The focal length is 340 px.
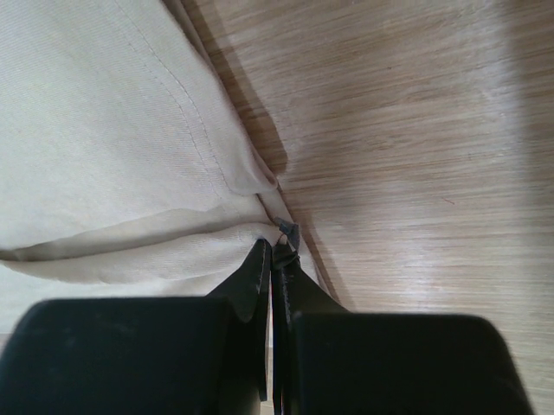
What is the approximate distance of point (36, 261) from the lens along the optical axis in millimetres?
230

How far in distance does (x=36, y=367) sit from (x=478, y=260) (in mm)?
145

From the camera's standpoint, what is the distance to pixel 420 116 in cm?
10.4

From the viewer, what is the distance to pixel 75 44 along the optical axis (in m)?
0.118

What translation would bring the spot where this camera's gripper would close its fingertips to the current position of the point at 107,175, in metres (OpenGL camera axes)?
(-0.076, 0.033, -0.006)

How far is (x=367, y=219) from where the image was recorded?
0.446 feet

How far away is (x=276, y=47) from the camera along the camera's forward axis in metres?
0.102

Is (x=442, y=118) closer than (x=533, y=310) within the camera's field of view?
Yes

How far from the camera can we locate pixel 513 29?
84 millimetres

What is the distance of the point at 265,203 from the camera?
0.143 meters

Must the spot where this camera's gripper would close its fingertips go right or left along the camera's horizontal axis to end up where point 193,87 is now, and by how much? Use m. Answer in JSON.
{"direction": "left", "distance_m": 0.026}

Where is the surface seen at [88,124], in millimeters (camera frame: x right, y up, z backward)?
(-79, 34, -140)

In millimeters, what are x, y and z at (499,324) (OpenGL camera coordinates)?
(102, -54, -154)

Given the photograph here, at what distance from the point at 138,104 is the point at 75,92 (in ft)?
0.090

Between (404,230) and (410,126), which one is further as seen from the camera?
(404,230)

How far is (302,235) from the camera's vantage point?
152 mm

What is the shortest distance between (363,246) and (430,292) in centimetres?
4.0

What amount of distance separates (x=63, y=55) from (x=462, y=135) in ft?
0.462

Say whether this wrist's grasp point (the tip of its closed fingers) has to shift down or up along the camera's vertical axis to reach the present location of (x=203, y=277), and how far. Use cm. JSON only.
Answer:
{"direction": "down", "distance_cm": 2.0}

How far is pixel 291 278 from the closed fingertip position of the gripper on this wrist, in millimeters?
52

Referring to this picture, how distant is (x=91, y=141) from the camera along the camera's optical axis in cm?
14.5

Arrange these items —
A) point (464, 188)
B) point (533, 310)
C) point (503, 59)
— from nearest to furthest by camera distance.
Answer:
point (503, 59), point (464, 188), point (533, 310)

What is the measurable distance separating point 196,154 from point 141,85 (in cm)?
3.1

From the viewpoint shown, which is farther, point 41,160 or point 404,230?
point 41,160

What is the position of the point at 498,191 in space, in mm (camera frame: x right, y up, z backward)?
(74, 5, -112)

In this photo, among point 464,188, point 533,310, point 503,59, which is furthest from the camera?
point 533,310
